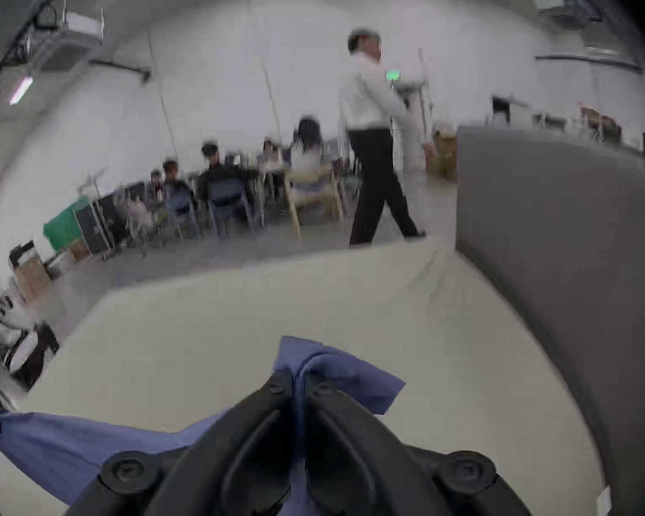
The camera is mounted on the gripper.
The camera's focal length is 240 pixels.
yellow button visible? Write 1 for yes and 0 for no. 0
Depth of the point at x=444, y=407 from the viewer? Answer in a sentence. Relative to the camera, the point at x=444, y=407 sits at a depth of 0.4 meters.
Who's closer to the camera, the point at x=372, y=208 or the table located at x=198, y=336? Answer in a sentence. When the point at x=372, y=208 and the table located at x=198, y=336 are compared by distance to the camera, the closer is the table located at x=198, y=336.
